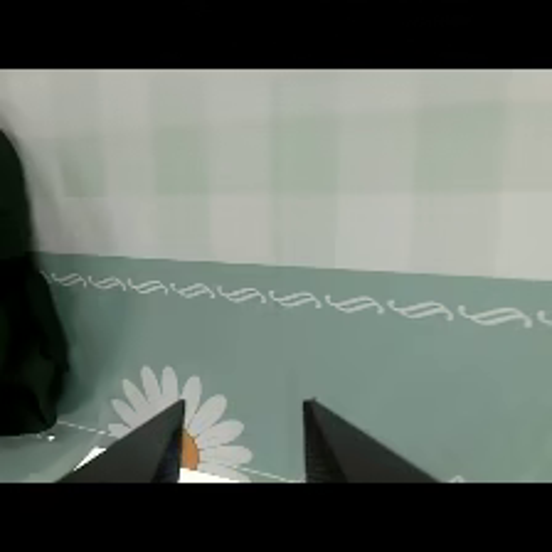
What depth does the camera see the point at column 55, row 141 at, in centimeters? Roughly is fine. Roughly 38 centimeters.
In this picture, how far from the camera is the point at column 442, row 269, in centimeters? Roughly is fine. 28 centimeters, roughly.
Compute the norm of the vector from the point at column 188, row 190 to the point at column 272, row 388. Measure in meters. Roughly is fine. Around 0.13 meters.
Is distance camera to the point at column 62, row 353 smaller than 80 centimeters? Yep
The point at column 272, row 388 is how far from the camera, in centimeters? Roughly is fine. It's about 34 centimeters away.
